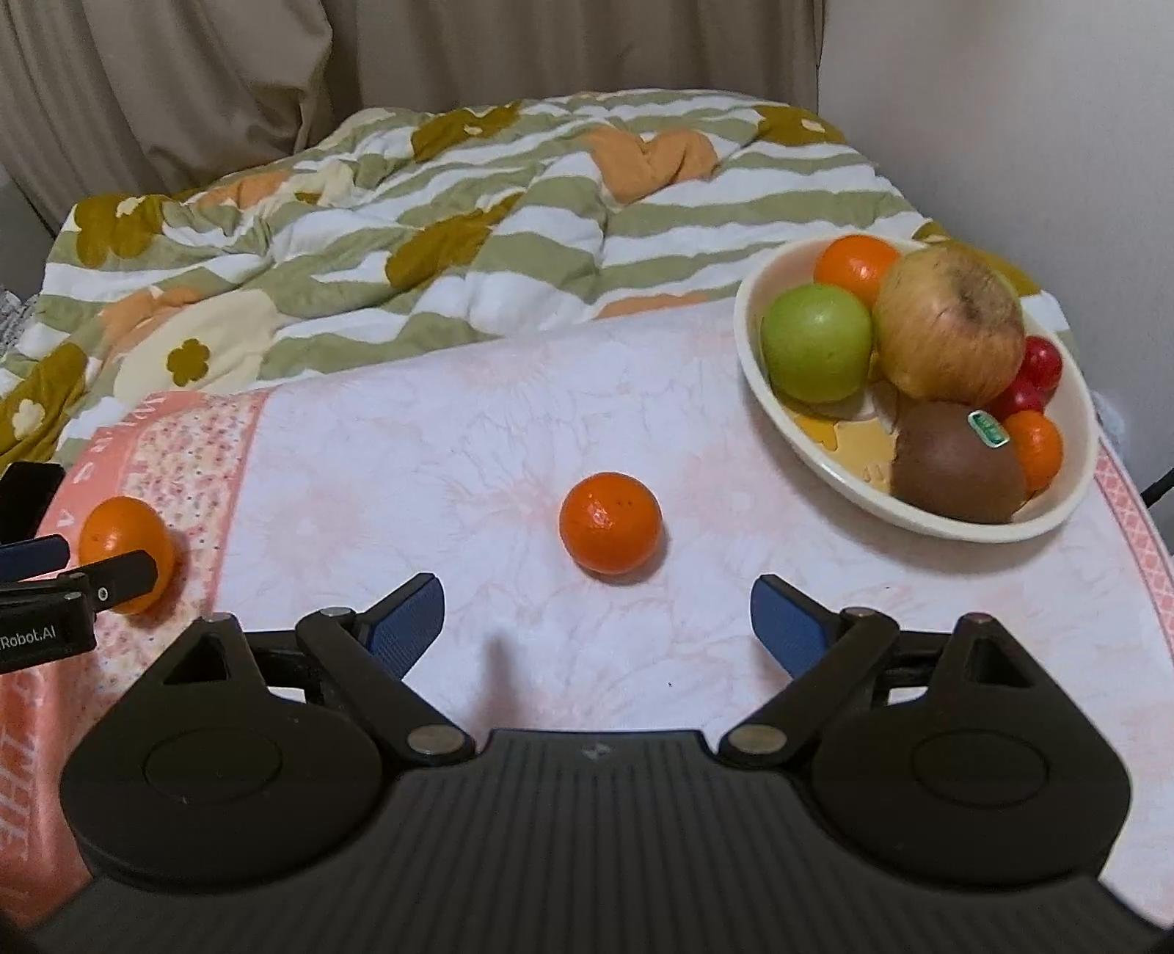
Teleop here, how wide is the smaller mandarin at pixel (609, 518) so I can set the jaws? To grasp the smaller mandarin at pixel (609, 518), the gripper must open about 3.6 cm.
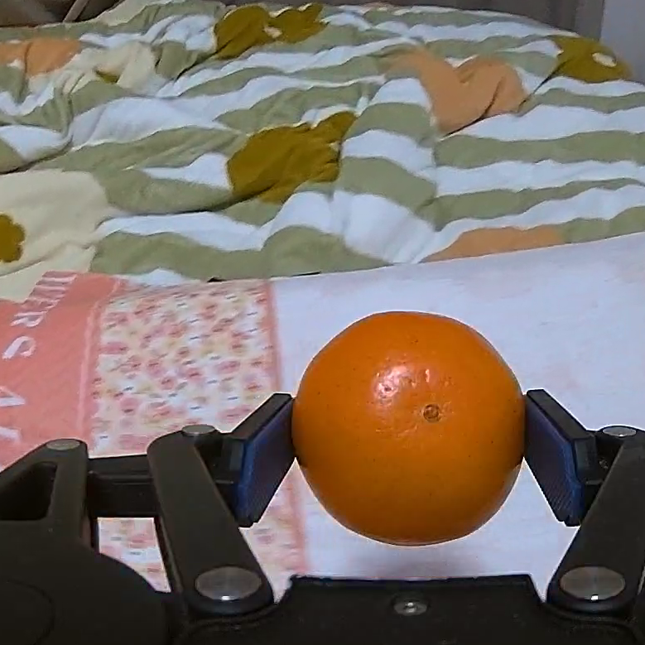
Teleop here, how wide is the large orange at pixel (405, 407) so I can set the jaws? To grasp the large orange at pixel (405, 407), the gripper must open about 5.1 cm.
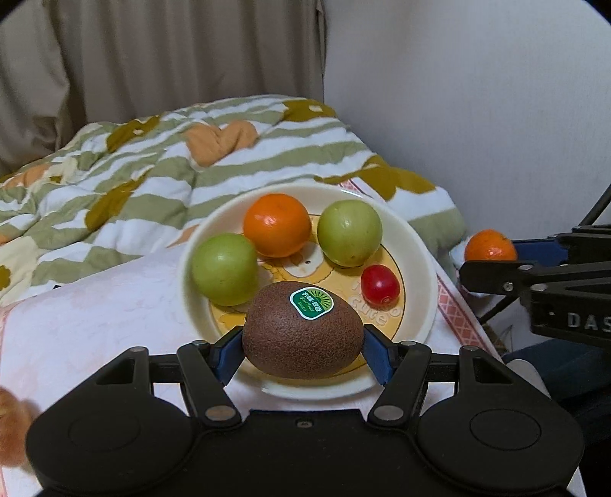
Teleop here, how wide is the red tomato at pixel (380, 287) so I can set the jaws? To grasp the red tomato at pixel (380, 287), the gripper must open about 3.0 cm.
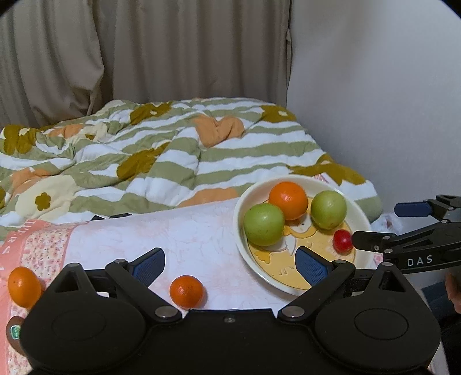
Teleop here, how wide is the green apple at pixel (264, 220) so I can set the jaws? To grasp the green apple at pixel (264, 220), the gripper must open about 4.8 cm.
